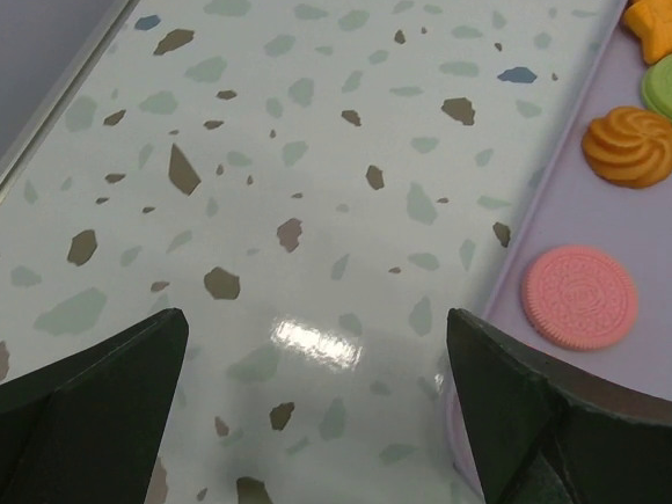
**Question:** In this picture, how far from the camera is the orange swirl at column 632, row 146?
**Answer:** 8 in

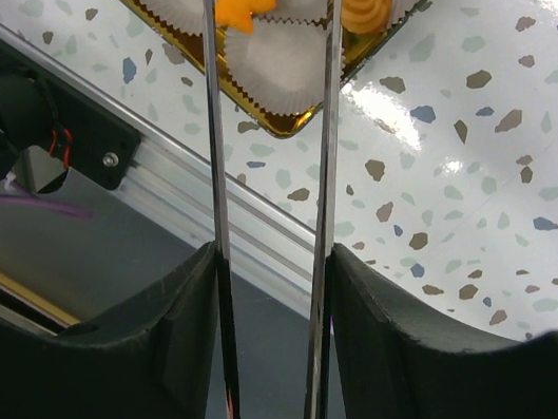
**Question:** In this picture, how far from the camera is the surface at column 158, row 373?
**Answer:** 3 in

